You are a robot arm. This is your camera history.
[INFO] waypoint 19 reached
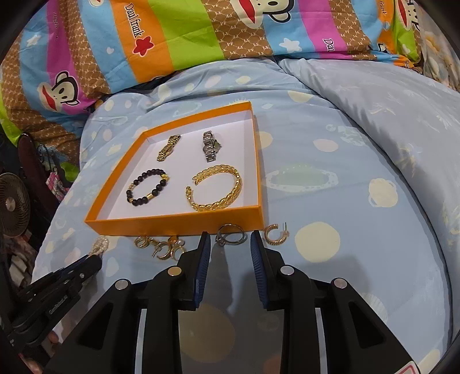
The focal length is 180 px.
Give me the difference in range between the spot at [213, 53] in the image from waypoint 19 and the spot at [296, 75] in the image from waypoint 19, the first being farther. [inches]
2.2 inches
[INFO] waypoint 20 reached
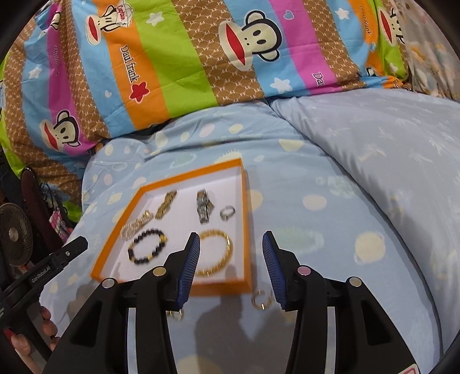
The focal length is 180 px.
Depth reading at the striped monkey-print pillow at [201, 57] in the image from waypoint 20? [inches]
15.6 inches
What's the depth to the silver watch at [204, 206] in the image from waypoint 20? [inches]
9.8 inches
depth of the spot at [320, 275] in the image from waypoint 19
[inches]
4.0 inches
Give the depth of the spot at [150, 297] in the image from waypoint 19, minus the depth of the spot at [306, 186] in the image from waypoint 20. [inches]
-6.6 inches
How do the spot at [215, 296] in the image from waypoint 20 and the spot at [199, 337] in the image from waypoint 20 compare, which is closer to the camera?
the spot at [199, 337] in the image from waypoint 20
